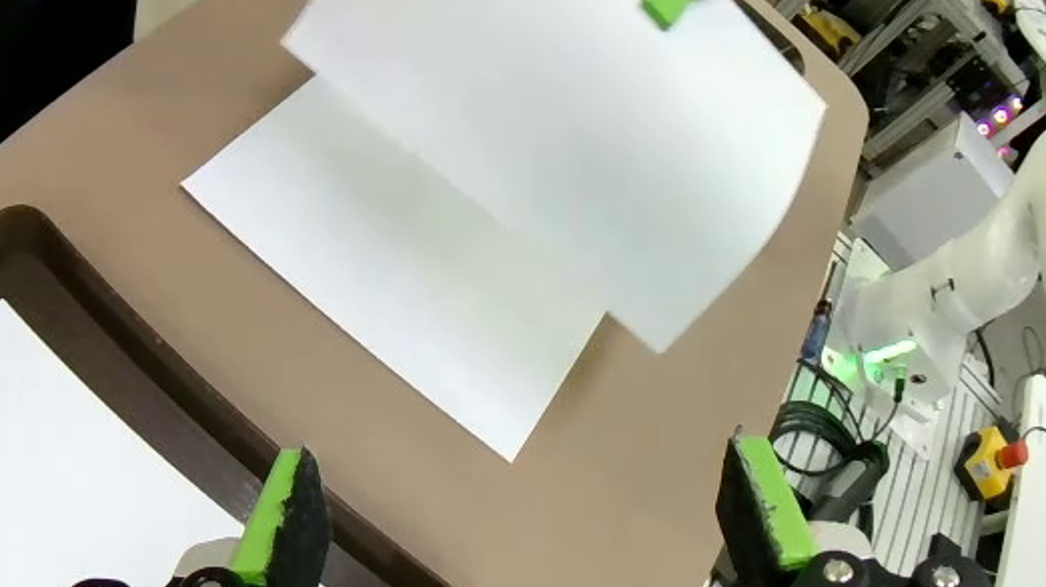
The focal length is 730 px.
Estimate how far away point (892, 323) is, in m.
0.808
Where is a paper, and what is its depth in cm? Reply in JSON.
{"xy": [13, 491], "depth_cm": 33.4}
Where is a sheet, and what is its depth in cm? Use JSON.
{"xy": [457, 301], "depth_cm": 51.6}
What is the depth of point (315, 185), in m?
0.511
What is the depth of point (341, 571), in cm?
39.6
